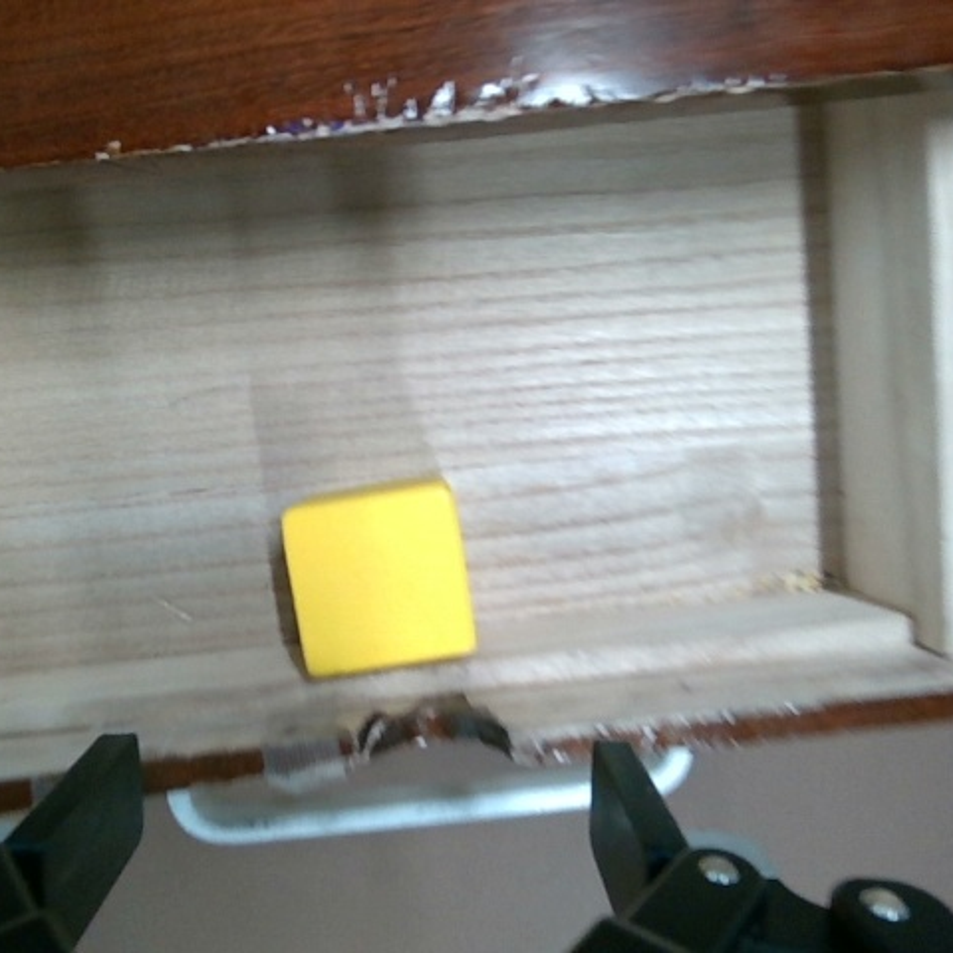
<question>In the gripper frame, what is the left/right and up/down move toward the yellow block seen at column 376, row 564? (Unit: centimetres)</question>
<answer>Go 0.2 centimetres left and 2.9 centimetres up.</answer>
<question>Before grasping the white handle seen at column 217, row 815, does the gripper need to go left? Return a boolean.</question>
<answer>True</answer>
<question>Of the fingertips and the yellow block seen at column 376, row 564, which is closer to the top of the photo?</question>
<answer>The yellow block seen at column 376, row 564 is closer to the top edge than the fingertips.</answer>
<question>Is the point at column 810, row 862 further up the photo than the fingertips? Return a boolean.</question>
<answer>False.</answer>
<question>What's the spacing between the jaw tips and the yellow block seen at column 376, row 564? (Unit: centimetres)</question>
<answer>Estimated at 6.4 centimetres.</answer>
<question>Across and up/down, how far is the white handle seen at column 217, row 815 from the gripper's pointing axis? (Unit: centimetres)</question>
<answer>Go 5.2 centimetres left and 5.1 centimetres down.</answer>
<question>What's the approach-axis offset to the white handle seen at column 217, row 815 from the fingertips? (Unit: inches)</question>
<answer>Approximately 2.6 inches.</answer>
